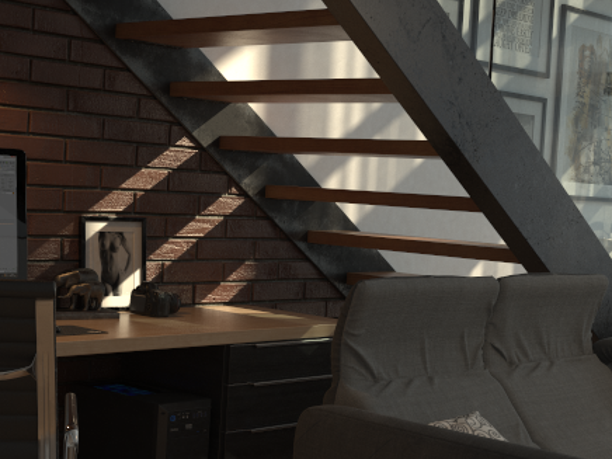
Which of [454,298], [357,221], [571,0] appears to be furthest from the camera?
[357,221]

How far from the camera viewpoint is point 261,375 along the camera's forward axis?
13.4ft

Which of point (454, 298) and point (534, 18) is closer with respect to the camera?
point (454, 298)

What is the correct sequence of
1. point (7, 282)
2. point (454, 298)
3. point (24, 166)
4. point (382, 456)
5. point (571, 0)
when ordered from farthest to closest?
point (571, 0)
point (24, 166)
point (454, 298)
point (382, 456)
point (7, 282)

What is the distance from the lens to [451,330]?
3.62 m

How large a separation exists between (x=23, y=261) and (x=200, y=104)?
1.02m

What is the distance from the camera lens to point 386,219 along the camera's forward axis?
5414 mm

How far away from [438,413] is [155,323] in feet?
3.55

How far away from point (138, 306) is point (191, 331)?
440mm

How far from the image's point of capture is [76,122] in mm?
4216

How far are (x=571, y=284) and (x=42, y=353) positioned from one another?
1932 millimetres

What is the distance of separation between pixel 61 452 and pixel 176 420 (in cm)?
61

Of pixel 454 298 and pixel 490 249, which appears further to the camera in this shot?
pixel 490 249

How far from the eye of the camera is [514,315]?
3.82 meters

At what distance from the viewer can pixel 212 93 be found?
14.2 ft

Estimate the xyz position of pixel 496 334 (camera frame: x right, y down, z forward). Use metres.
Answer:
(0.58, 0.32, 3.79)

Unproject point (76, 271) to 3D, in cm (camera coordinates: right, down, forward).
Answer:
(-74, 14, 408)

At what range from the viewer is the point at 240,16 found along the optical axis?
152 inches

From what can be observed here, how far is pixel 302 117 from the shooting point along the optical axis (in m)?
4.99

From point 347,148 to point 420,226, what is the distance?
4.73 feet

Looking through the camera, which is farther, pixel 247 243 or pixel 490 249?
pixel 247 243

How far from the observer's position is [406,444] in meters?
2.99

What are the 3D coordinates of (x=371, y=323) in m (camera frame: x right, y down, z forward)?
(0.18, 0.25, 3.34)
